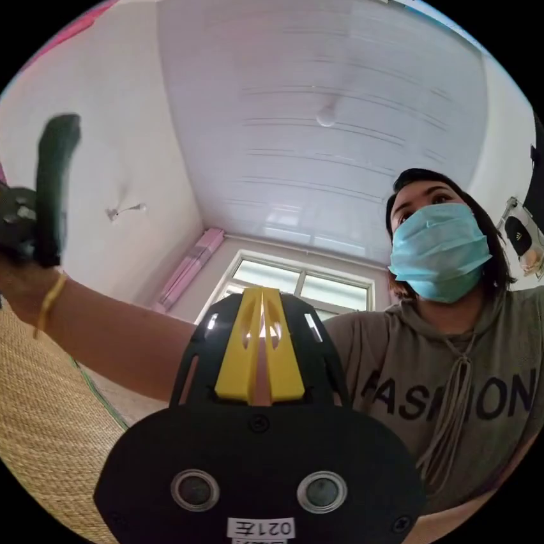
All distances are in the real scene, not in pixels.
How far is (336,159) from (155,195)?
3.010 meters

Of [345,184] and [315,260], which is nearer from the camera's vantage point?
[345,184]

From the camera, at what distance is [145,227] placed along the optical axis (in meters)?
2.603

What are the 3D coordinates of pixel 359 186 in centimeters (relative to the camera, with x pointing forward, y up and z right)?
(259.0, 140.6, 143.4)

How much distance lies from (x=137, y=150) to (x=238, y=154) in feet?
5.408

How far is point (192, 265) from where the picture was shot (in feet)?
11.328

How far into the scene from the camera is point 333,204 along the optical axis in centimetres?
298.5

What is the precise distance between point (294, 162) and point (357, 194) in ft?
3.771

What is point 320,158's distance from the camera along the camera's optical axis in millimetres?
2431

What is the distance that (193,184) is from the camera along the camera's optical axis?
3259mm

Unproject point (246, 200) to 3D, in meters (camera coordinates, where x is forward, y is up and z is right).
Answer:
(3.339, 1.399, -0.478)

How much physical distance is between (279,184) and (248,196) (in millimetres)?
668

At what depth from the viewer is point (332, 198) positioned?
9.511 ft

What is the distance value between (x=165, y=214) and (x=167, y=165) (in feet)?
3.013

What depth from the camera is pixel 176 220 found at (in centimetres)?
324.7

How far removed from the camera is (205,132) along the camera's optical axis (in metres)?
2.394

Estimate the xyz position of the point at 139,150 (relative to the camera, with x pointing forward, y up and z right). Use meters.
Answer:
(1.964, 1.941, -2.005)

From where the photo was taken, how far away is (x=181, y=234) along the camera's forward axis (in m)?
3.460

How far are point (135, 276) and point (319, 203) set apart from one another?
3515 millimetres

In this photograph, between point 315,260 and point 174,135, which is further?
point 315,260

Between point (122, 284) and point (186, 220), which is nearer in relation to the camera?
point (122, 284)
